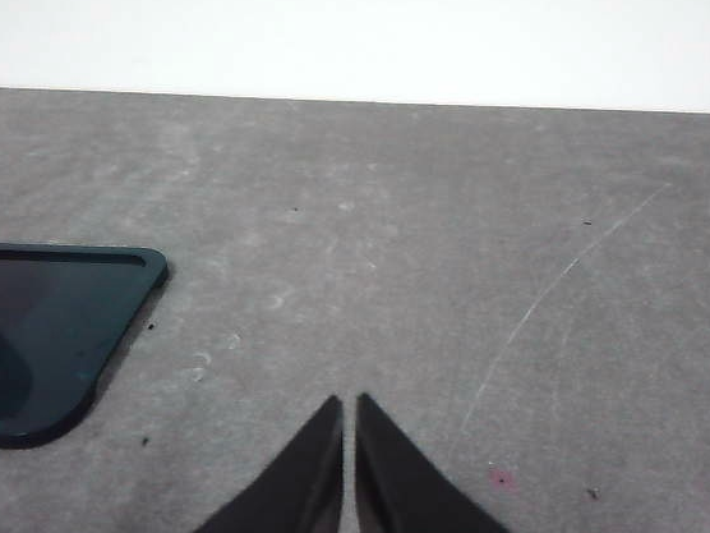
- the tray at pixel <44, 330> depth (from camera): 32 centimetres
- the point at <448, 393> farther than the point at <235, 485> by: 5 centimetres
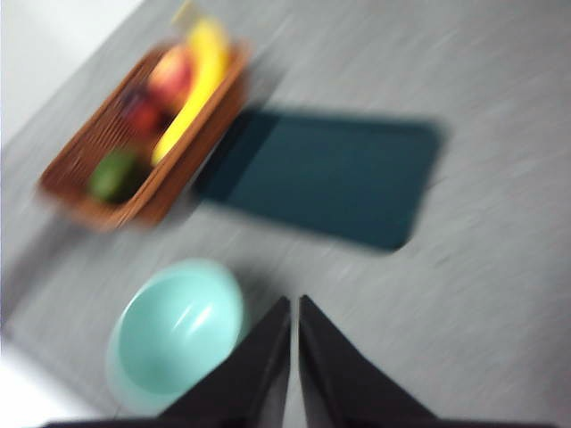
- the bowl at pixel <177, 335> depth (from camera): 39 centimetres
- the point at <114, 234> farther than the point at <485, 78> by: 7 centimetres
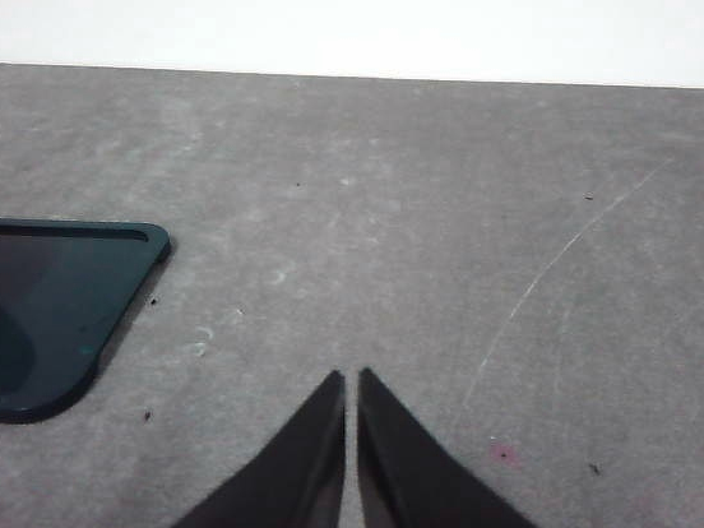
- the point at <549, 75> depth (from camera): 65 centimetres
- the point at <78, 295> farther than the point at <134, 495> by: 10 centimetres
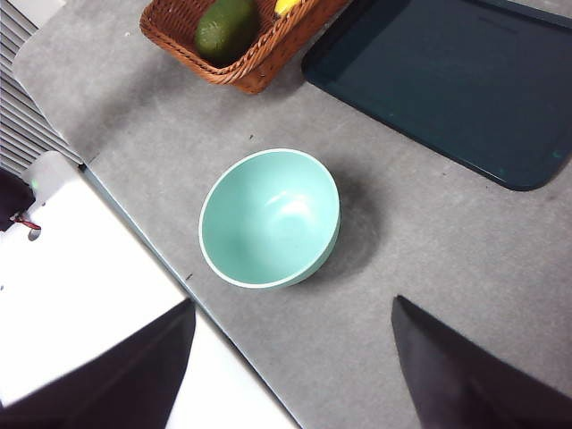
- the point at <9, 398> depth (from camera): 40 centimetres
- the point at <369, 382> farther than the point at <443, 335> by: 20 centimetres
